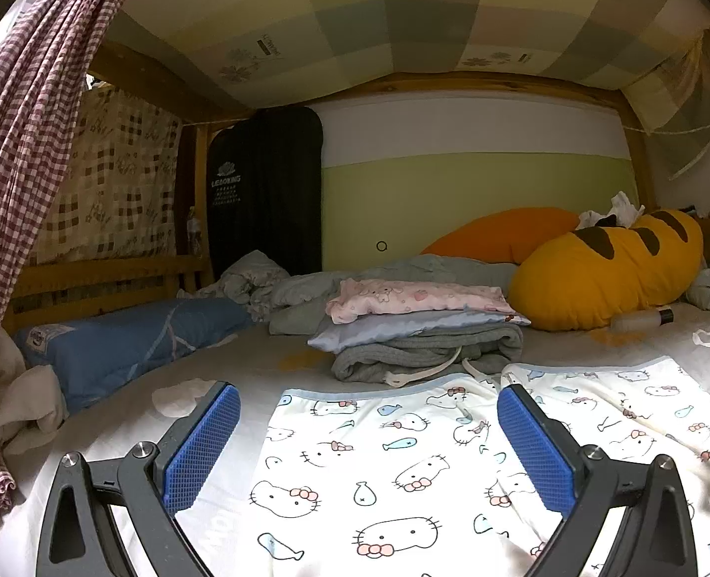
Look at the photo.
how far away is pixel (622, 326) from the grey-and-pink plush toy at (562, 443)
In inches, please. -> There isn't a grey-and-pink plush toy in this view.
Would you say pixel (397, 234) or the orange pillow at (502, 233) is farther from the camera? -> Pixel (397, 234).
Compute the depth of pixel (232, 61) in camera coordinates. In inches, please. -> 26.5 inches.
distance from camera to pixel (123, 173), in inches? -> 28.4 inches.
